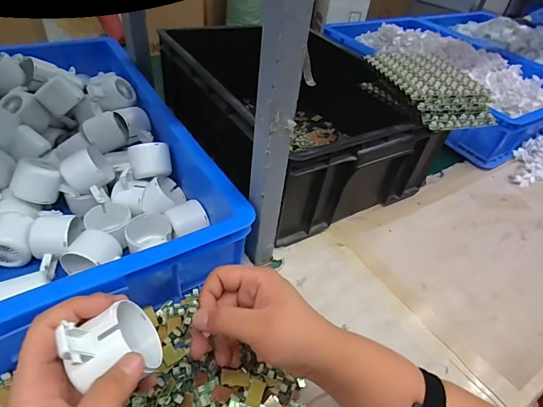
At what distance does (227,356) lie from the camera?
33.1 centimetres

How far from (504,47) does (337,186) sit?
98.4 cm

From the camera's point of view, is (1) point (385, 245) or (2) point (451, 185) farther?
(2) point (451, 185)

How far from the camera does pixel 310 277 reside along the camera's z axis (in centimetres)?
50.3

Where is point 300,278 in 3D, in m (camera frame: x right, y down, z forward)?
(0.040, 0.104, 0.499)

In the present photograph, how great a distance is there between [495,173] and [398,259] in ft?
1.331

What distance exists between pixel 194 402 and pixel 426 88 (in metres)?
0.496

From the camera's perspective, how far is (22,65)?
2.048 feet

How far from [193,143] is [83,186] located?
162 millimetres

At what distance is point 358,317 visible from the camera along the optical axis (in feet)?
1.530

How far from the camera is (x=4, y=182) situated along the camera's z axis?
0.479 m

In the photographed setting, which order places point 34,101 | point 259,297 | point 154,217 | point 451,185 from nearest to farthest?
point 259,297, point 154,217, point 34,101, point 451,185

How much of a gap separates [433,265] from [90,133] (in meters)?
0.565

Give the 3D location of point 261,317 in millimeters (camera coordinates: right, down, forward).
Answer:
(-8, 94, 297)

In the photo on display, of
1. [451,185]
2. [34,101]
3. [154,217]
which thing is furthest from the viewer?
[451,185]

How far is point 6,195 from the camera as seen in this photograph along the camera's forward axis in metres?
0.472

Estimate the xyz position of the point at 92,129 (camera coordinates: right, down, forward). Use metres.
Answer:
(-0.276, -0.115, 0.557)

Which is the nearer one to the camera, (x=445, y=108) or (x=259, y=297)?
(x=259, y=297)

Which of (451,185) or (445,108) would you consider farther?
(451,185)

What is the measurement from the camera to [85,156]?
491 millimetres

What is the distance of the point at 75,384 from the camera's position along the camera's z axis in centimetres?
24.4

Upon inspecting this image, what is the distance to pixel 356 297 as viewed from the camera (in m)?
0.486

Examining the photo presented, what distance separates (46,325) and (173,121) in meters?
0.352
